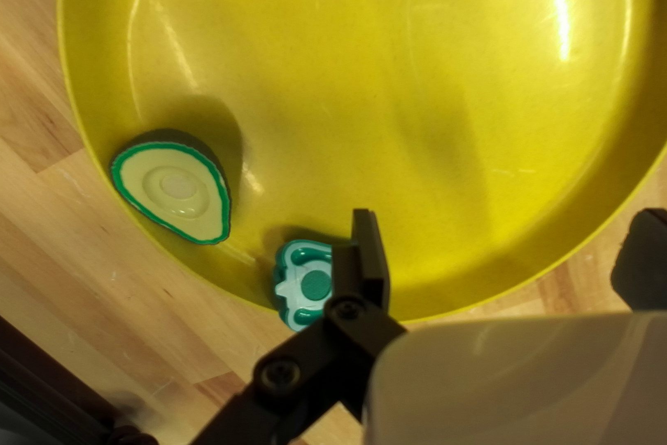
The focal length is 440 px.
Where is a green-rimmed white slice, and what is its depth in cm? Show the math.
Pixel: (166, 172)
Endpoints: (123, 151), (230, 209)
Size in the image = sqrt((230 - 123)^2 + (209 - 151)^2) = 122 px
Physical size ≈ 5.2 cm
Distance from the camera = focal length * physical size / size in the image = 440 * 5.2 / 122 = 18.8 cm
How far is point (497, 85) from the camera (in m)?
0.194
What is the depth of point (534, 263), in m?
0.232
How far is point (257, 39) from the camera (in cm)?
18.3
